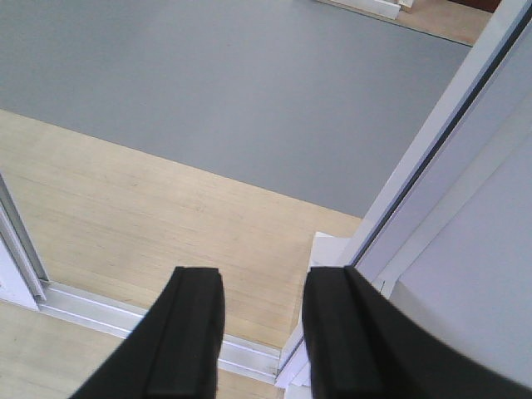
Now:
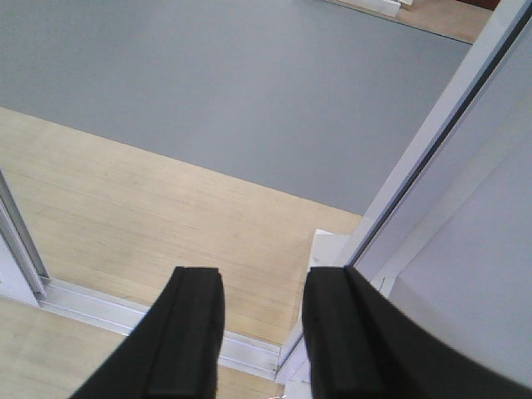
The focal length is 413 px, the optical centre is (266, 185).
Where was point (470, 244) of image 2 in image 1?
[471, 247]
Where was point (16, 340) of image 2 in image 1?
[15, 343]
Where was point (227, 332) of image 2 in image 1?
[227, 335]
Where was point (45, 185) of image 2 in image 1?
[44, 188]
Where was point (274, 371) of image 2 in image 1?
[274, 375]
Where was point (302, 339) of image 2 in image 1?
[302, 343]
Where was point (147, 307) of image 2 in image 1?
[146, 309]
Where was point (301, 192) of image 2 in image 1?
[301, 194]
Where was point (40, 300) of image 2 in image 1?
[39, 304]
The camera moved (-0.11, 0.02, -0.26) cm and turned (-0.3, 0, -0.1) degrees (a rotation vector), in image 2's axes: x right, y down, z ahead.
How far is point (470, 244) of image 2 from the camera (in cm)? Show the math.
Same point in image 1: (471, 247)
Lens distortion: small
Without the rotation = (471, 247) rotated by (0.3, 0, 0.1) degrees = (471, 245)
Shift in x = 471 - 470 = 1 px, too small to triangulate
Depth ≈ 49.7 cm
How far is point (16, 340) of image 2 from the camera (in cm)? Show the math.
Same point in image 1: (15, 343)
Lens distortion: small
Without the rotation = (15, 343) rotated by (0.3, 0, 0.1) degrees = (15, 340)
Shift in x = 15 - 16 = -1 px, too small to triangulate
Depth ≈ 96.5 cm
